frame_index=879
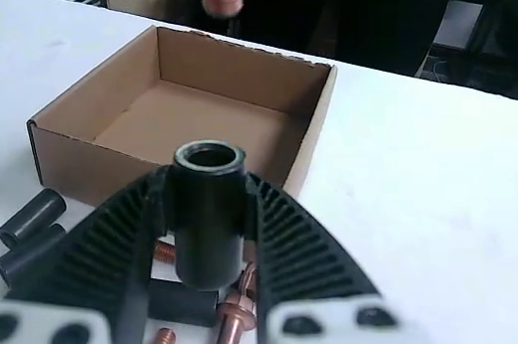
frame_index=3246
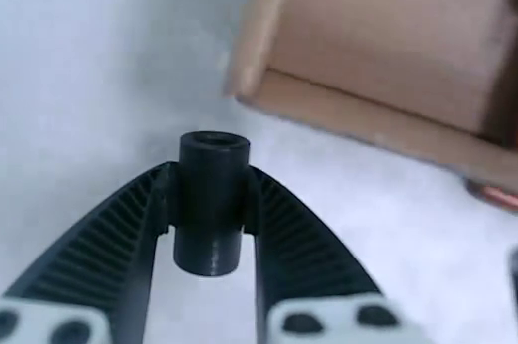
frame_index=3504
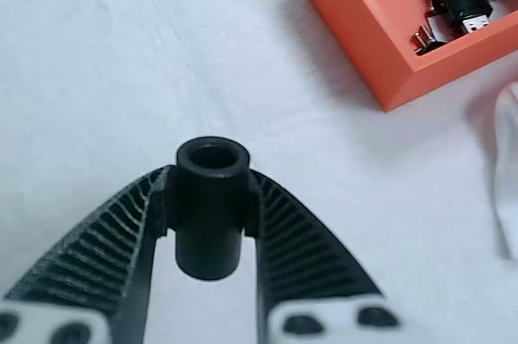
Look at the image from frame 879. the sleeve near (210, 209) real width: 20 mm
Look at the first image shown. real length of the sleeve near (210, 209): 43 mm
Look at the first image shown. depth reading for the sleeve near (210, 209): 118 mm
